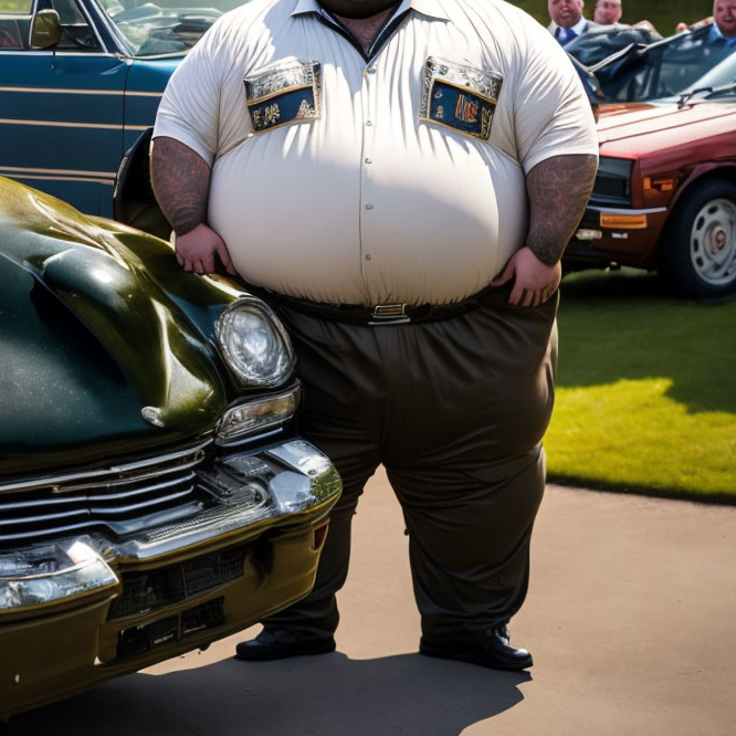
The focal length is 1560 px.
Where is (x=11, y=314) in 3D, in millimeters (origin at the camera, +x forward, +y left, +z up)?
(3575, 825, 124)

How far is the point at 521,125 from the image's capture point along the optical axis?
160 inches

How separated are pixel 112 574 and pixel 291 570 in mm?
634

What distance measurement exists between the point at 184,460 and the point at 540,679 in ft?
4.18

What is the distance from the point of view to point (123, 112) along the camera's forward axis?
7649mm

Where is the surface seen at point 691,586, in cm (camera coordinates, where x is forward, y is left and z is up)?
(500, -102, -69)

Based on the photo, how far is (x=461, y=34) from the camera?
4076mm

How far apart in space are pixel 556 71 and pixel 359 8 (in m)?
0.54

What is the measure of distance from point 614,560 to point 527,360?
4.31 ft

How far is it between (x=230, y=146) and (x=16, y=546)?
1.36 metres

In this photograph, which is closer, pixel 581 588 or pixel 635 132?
pixel 581 588

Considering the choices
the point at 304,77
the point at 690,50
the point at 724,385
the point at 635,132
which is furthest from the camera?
the point at 690,50

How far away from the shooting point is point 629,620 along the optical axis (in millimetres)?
4711

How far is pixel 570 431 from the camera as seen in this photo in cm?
693

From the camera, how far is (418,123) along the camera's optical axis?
396cm

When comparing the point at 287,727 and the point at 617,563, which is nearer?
the point at 287,727

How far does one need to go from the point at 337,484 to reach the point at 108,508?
0.67 metres

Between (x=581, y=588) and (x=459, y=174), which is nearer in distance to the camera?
(x=459, y=174)

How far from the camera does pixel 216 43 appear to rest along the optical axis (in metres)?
4.16

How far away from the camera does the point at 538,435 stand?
14.2 feet

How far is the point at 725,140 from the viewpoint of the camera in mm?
9710

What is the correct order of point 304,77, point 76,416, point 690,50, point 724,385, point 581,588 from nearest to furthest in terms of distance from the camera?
point 76,416 → point 304,77 → point 581,588 → point 724,385 → point 690,50

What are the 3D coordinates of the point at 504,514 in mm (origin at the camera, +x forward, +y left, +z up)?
(4303, -373, -400)
